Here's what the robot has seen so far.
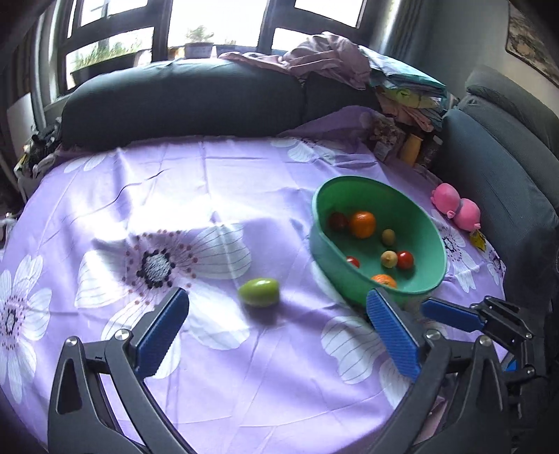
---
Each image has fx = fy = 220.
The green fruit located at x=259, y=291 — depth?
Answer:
21.3 cm
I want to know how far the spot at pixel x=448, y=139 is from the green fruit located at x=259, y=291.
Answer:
82.9 cm
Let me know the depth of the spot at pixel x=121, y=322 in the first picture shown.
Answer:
16.6 cm
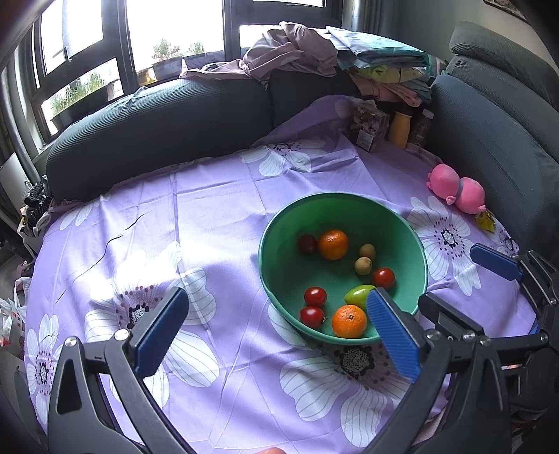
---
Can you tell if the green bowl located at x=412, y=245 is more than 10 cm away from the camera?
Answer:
Yes
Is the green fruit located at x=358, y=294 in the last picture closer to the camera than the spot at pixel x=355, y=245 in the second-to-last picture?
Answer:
Yes
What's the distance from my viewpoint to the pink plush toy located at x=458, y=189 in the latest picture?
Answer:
38.3 cm
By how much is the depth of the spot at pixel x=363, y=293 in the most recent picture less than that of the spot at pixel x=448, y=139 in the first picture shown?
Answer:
31.7 cm
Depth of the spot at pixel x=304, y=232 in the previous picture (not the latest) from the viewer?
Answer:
30.4 cm
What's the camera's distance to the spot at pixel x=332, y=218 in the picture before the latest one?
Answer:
32.4 cm
